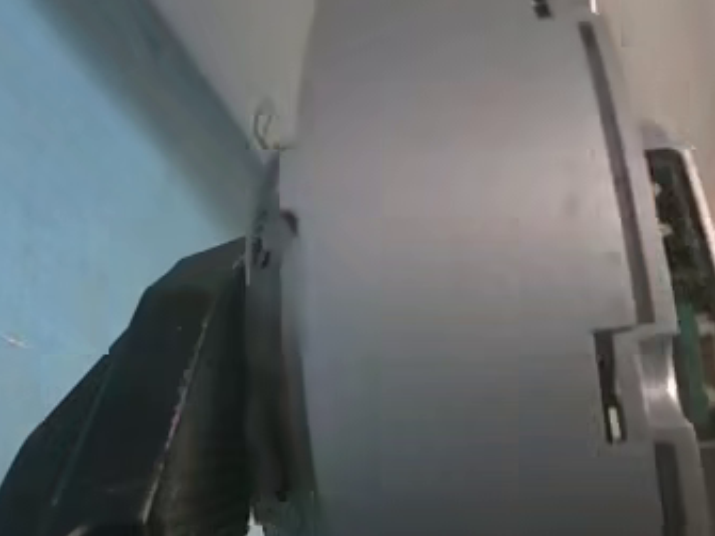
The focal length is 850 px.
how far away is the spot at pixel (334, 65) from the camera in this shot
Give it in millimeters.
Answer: 88
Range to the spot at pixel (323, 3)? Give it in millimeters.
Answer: 97
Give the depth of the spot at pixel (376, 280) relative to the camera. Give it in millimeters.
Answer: 73
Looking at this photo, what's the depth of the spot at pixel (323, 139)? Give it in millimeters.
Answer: 81
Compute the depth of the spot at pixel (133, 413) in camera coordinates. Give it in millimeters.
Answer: 69
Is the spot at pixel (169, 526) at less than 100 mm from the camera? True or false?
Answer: True
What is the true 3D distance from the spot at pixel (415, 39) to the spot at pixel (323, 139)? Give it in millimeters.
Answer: 16
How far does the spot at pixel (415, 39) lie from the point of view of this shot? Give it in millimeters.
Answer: 87
